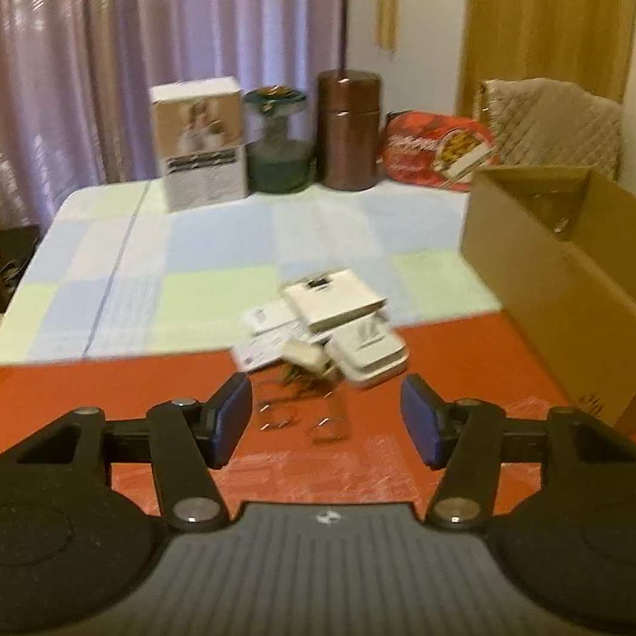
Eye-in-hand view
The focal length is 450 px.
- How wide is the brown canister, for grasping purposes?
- Approx. 10.2 centimetres.
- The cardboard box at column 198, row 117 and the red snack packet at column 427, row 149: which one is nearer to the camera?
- The cardboard box.
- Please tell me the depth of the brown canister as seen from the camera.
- Approx. 65.8 centimetres.
